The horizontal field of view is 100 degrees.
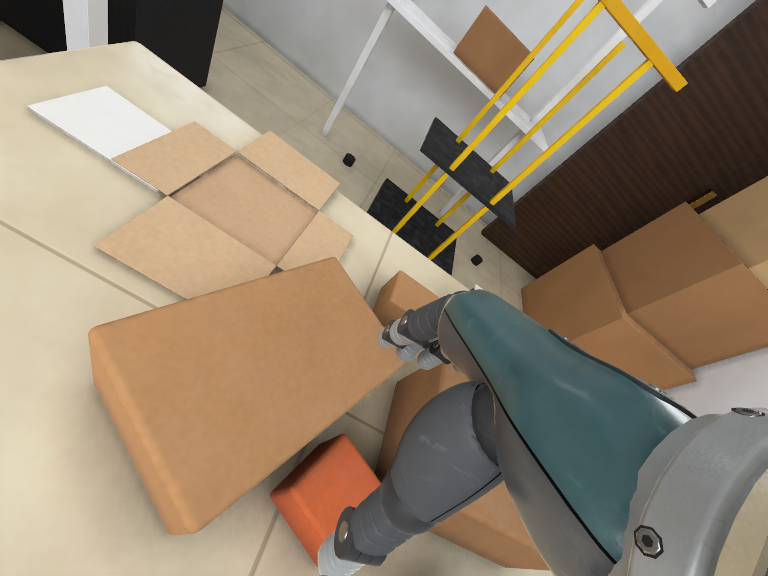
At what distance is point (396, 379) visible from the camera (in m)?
0.392

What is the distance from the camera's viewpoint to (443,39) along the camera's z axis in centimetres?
171.8

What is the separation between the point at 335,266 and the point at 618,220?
2773mm

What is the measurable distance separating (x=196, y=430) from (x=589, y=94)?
2.773 m

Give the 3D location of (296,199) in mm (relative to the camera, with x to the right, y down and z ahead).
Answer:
(-123, -124, 455)

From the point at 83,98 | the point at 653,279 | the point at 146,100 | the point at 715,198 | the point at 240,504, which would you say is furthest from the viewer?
the point at 715,198

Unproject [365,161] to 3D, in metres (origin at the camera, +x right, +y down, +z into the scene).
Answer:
(-0.130, -0.887, 2.268)

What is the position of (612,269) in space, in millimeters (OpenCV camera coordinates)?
(1445, -117, 2045)

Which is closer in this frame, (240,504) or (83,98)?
(240,504)

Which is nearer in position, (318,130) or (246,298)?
(246,298)

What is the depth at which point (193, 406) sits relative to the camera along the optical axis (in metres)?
0.185

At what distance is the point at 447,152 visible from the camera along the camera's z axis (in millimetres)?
1594

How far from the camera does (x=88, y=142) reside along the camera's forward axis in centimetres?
32.3

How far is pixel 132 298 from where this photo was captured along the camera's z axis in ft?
0.909

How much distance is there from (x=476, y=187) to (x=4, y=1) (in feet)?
6.466

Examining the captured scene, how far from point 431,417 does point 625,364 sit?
7.744 ft

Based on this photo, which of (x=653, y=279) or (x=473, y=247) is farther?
(x=473, y=247)

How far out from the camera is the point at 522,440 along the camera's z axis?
74 mm

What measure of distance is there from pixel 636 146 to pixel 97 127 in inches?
104.94

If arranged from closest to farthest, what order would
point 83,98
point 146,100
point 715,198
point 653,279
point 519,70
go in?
point 83,98 < point 146,100 < point 519,70 < point 653,279 < point 715,198

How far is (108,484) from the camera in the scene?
21.2cm

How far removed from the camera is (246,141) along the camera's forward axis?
464 millimetres

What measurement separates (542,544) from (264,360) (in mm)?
191
